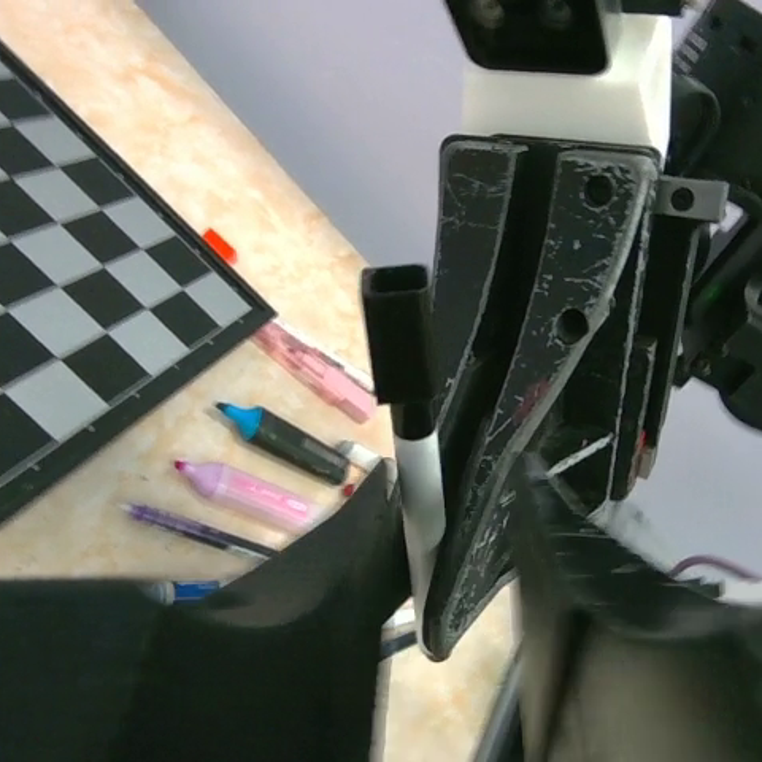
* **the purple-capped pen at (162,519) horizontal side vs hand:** left
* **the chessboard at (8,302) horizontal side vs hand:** left
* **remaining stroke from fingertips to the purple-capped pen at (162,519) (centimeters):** 10
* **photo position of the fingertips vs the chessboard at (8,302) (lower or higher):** lower
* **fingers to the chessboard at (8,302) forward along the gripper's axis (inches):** 7
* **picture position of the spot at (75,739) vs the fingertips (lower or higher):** lower
